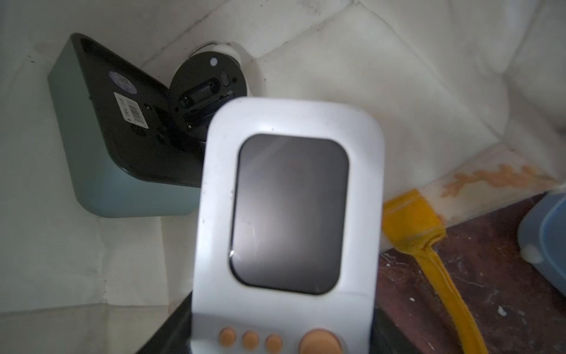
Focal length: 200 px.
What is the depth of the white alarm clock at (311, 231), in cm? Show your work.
Physical size ~ 6.5 cm
Edge pixels: (198, 223), (379, 236)
Apparent size = sqrt((379 - 198)**2 + (236 - 223)**2) = 181 px
Distance = focal length * physical size / apparent size = 200 * 6.5 / 181 = 7.2 cm
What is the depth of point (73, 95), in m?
0.145
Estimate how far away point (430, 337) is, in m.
0.164
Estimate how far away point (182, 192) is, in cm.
16.4
